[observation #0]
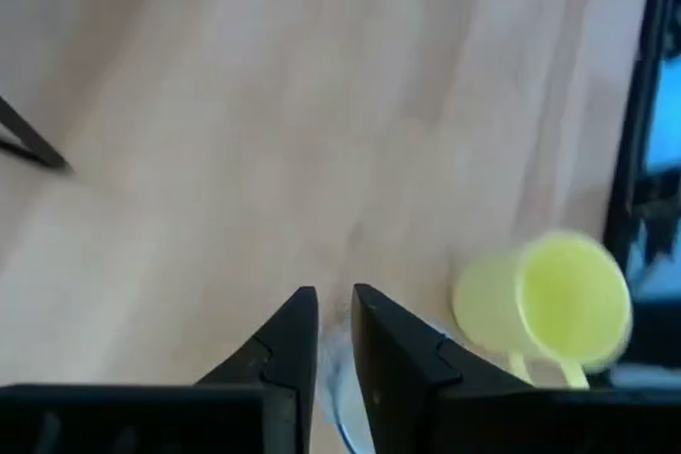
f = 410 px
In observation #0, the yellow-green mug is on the right.
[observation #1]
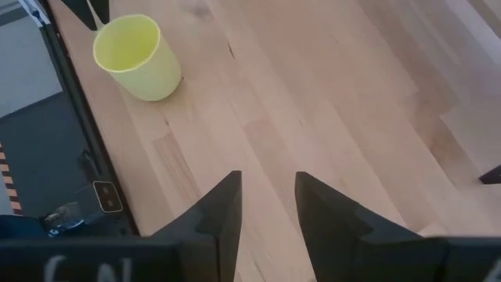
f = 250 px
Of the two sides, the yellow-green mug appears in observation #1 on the left.
